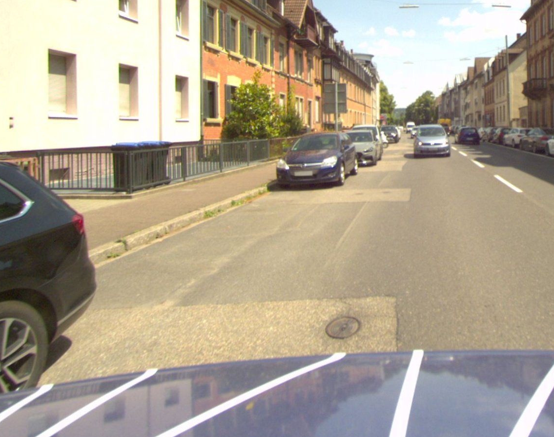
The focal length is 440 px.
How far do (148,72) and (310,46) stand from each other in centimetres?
1797

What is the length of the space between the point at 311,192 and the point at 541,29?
31.1 meters

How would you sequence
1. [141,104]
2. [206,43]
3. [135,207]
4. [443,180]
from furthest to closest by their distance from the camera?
1. [206,43]
2. [141,104]
3. [443,180]
4. [135,207]

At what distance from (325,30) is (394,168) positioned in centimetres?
2820

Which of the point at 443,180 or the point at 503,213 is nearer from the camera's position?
the point at 503,213

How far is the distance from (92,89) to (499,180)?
38.1 ft

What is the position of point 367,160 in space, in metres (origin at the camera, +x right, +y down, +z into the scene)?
(3.48, -2.15, 17.00)

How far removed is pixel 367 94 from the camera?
63.9m

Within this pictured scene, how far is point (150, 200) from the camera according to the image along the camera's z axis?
11222 mm

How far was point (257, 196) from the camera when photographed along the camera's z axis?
1147 centimetres

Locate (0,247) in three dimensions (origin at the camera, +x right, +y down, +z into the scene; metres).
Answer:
(-1.51, 0.11, 3.32)

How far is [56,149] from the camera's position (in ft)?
42.9

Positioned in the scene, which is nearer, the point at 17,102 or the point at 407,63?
the point at 17,102

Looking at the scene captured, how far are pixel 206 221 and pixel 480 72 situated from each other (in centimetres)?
6516

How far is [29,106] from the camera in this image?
40.2 ft

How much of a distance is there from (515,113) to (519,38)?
1398 cm

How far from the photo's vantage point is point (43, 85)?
1248cm

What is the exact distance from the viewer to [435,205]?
8793mm

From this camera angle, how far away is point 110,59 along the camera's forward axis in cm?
1435

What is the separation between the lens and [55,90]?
13252 mm

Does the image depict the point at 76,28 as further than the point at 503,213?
Yes

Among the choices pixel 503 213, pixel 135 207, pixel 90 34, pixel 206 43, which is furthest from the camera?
pixel 206 43

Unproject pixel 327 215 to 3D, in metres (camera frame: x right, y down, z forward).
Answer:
(1.01, -0.04, 8.80)
